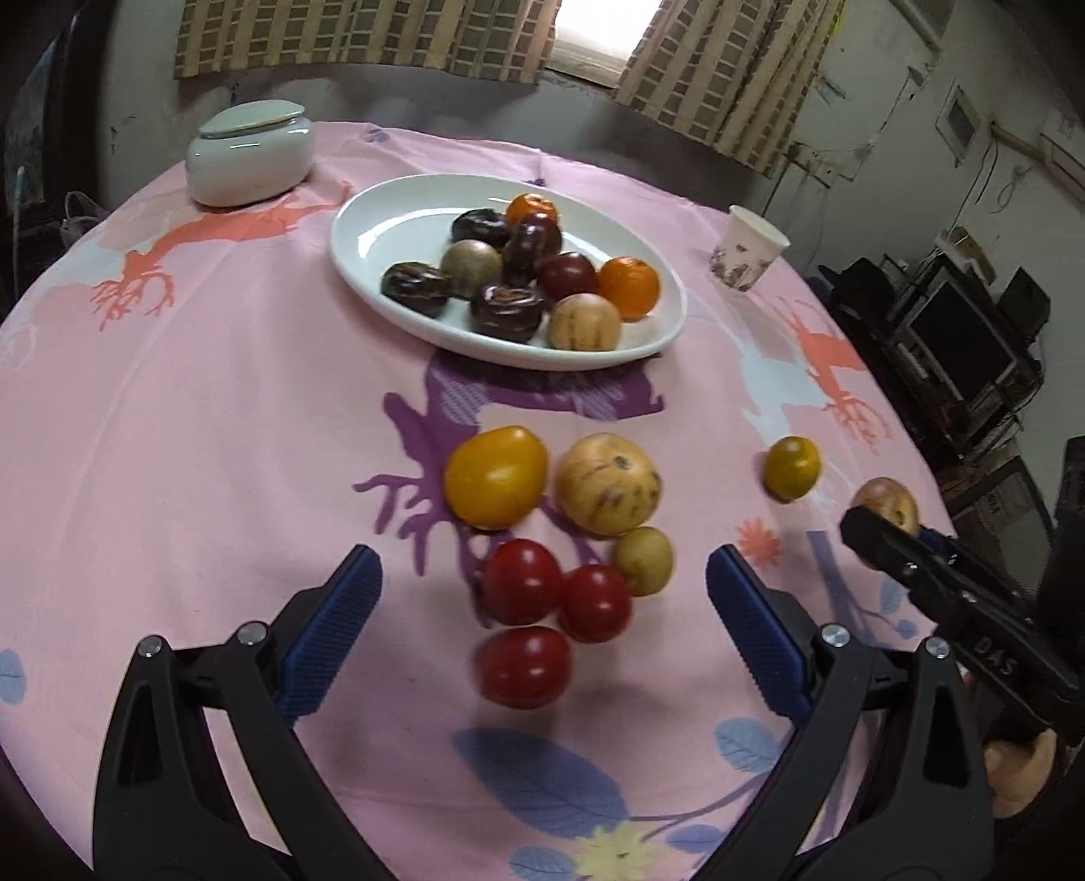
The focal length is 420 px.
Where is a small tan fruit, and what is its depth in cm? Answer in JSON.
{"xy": [645, 560], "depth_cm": 15.8}
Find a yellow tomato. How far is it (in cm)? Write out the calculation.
Pixel: (494, 478)
Opposite edges: (457, 517), (537, 436)
Size in pixels = √((537 - 457)² + (517 - 436)²) = 114 px
Actual size ≈ 4.3 cm
Depth = focal length · actual size / size in pixels = 420 · 4.3 / 114 = 15.8 cm
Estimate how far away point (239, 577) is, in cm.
12.0
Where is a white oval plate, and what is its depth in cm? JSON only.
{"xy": [380, 231], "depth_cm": 26.3}
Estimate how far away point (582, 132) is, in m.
0.827
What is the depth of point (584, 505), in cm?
16.0
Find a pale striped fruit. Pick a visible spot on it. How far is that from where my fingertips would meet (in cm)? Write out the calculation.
Where the fingertips would meet: at (541, 538), depth ≈ 13.1 cm
Pale striped fruit: at (606, 484), depth ≈ 15.8 cm
Ahead = object depth - fingertip depth = 15.8 - 13.1 = 2.7 cm
Right of the fingertips ≈ 2.5 cm
Down from the fingertips ≈ -1.4 cm
Straight-line distance = √(ahead² + right² + down²) = √(2.7² + 2.5² + (-1.4)²) = 3.9 cm
